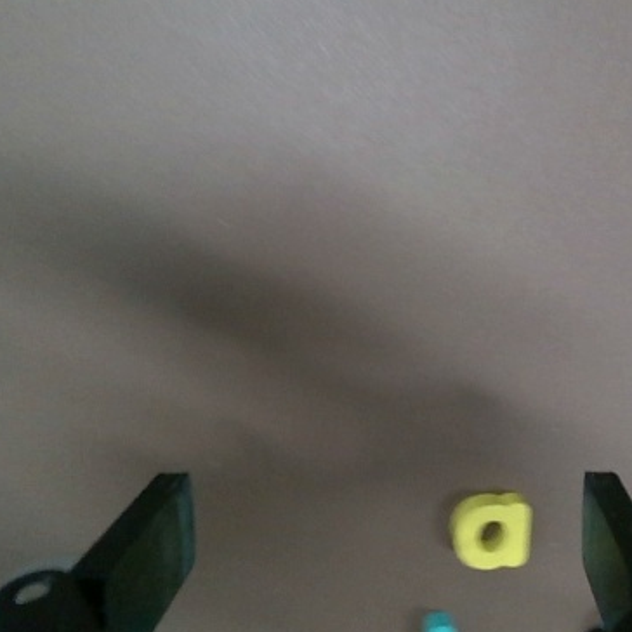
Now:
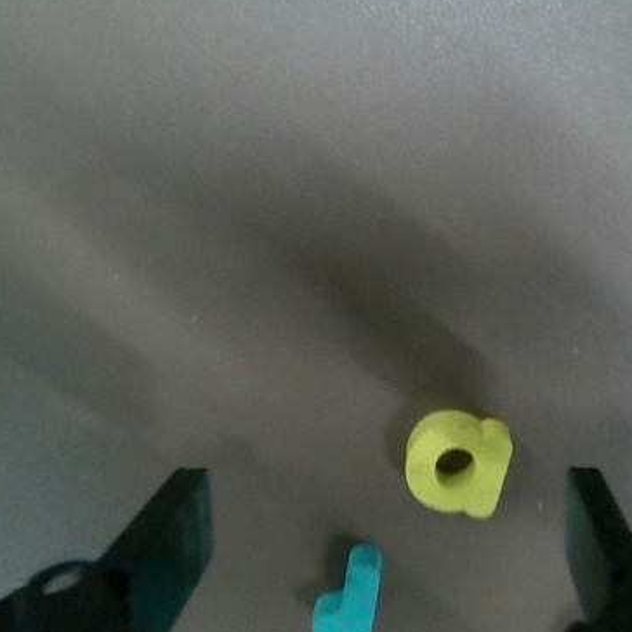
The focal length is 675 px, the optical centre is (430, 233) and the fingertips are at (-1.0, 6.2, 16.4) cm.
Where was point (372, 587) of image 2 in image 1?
out of view
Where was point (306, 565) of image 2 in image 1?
out of view
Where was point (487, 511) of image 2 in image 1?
[522, 560]
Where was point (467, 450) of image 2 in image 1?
[497, 520]
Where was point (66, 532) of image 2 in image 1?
out of view
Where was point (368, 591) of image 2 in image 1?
out of view
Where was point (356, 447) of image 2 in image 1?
[415, 540]
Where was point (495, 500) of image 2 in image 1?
[527, 551]
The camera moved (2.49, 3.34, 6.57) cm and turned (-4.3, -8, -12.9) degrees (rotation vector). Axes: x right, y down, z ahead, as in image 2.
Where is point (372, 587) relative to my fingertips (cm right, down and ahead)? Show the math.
Same point in image 1: out of view, so can't triangulate
Depth: about 17.5 cm
Right of the camera = (x - centre x) * depth / focal length = (372 - 430) * 17.5 / 675 = -1.5 cm
Down from the camera = (y - centre y) * depth / focal length = (587 - 233) * 17.5 / 675 = 9.2 cm
From the fingertips = (right, down, depth) - fingertips = (-1.5, 9.2, 17.5) - (-1.0, 6.2, 16.4) = (-0.5, 3.0, 1.1) cm
Between the fingers? no
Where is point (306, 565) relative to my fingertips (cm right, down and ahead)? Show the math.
Same point in image 1: out of view, so can't triangulate
Depth: about 18.2 cm
Right of the camera = (x - centre x) * depth / focal length = (306 - 430) * 18.2 / 675 = -3.3 cm
Down from the camera = (y - centre y) * depth / focal length = (565 - 233) * 18.2 / 675 = 9.0 cm
From the fingertips = (right, down, depth) - fingertips = (-3.3, 9.0, 18.2) - (-1.0, 6.2, 16.4) = (-2.3, 2.8, 1.8) cm
Between the fingers? no
